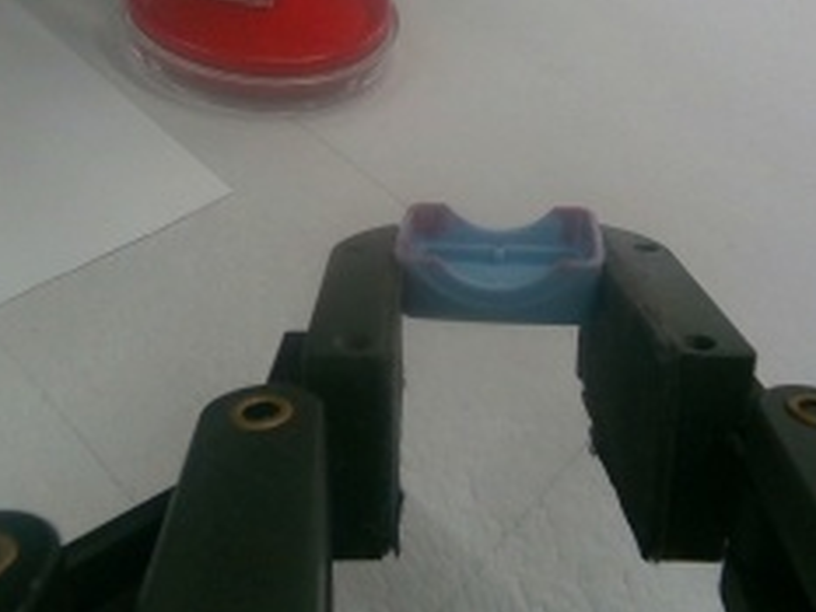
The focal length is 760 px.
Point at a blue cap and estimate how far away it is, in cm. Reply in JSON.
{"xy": [502, 264], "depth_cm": 8.4}
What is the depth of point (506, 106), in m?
0.229
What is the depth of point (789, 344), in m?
0.183
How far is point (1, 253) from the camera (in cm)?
15.9
